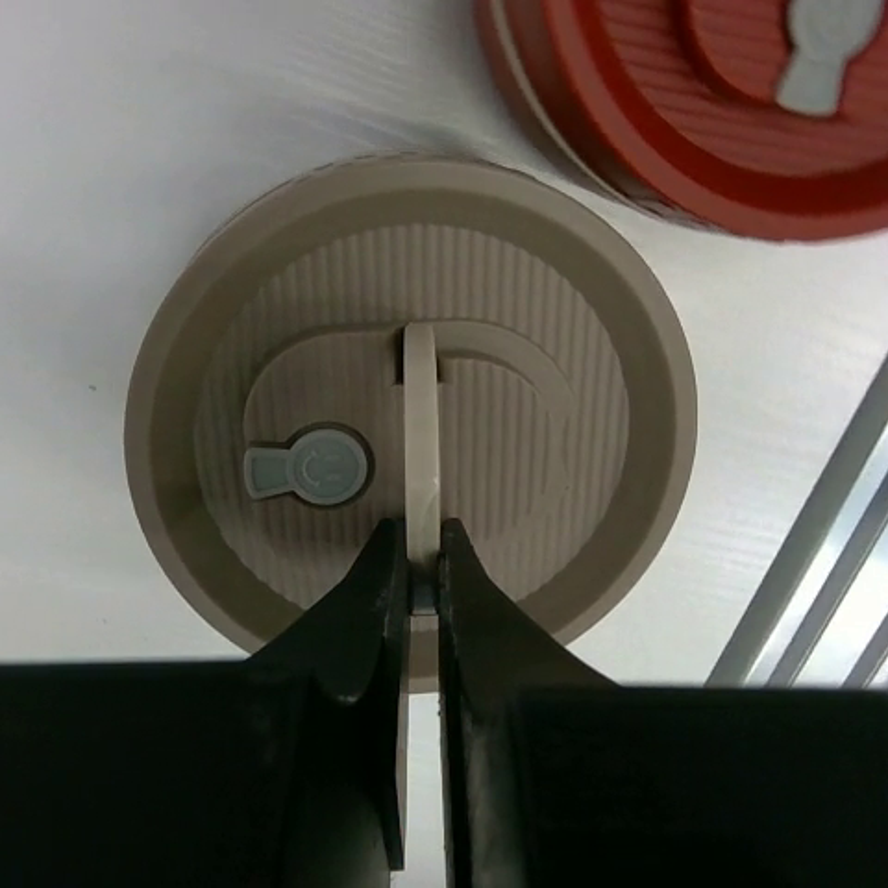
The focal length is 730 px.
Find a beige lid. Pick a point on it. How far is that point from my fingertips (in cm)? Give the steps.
Where the fingertips would meet: at (421, 538), depth ≈ 14.9 cm
Beige lid: at (269, 350), depth ≈ 13.9 cm
Ahead = object depth − fingertip depth = 13.9 − 14.9 = -1.0 cm
Right of the fingertips ≈ -2.9 cm
Down from the fingertips ≈ -3.7 cm
Total distance = √(ahead² + right² + down²) = √((-1.0)² + (-2.9)² + (-3.7)²) = 4.8 cm
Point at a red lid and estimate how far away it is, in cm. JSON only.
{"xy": [763, 119], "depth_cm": 12.9}
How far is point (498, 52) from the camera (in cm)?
14.6
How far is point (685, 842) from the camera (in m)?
0.03
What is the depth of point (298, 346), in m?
0.14
